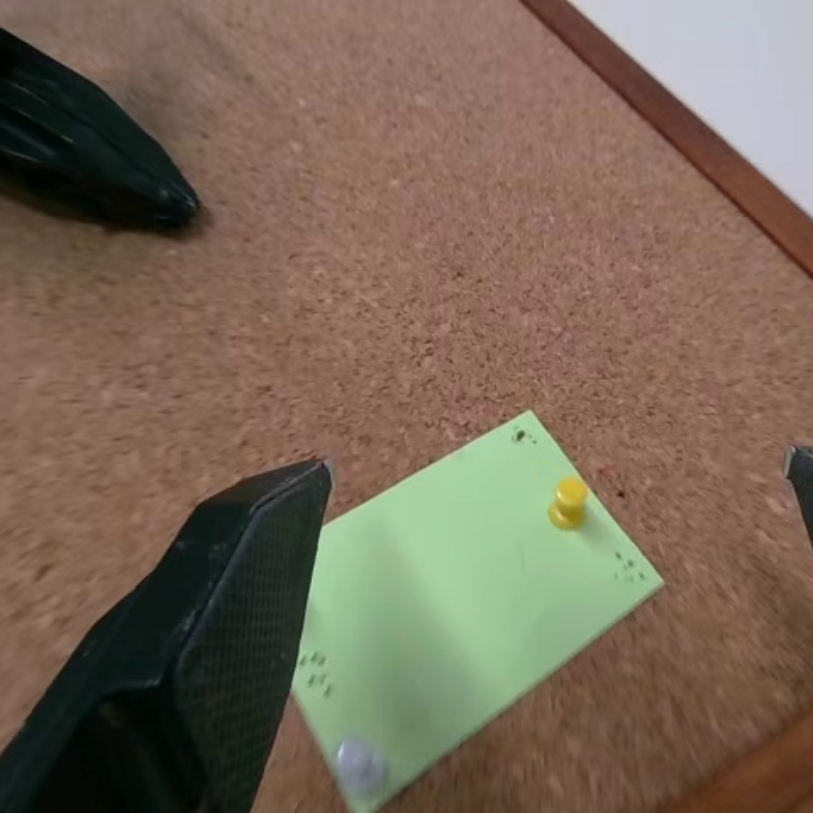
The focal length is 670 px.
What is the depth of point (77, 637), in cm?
12.5
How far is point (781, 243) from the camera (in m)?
0.205
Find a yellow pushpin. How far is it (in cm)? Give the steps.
Pixel: (568, 508)
Edges: (560, 529), (579, 479)
Size in the image = √((579 − 560)² + (529 − 479)²) = 53 px
Actual size ≈ 1.2 cm
Distance from the camera = focal length × actual size / size in the image = 670 × 1.2 / 53 = 15.2 cm
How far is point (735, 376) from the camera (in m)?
0.175
